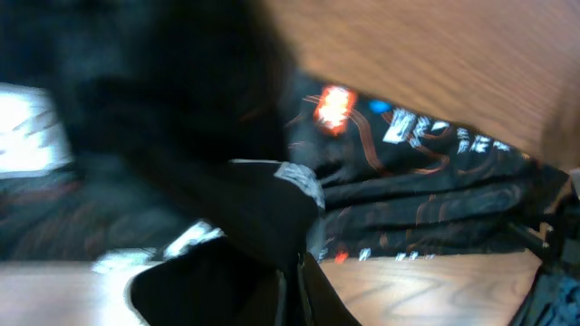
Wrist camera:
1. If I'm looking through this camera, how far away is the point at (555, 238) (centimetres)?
Approx. 34.6 centimetres
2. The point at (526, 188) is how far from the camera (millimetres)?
Approx. 411 millimetres
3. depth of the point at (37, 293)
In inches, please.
Approx. 8.0 inches
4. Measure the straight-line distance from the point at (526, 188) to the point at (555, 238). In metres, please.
Approx. 0.086 metres
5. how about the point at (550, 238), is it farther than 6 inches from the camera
Yes
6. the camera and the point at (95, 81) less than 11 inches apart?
Yes
